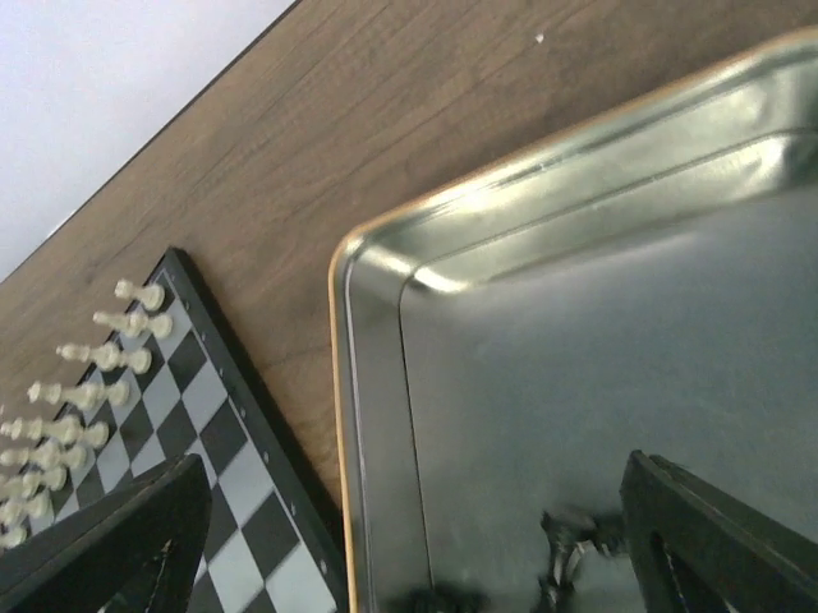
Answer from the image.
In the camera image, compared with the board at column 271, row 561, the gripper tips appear higher.
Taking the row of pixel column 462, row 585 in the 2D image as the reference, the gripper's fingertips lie above it.
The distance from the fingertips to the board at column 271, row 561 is 0.18 m.
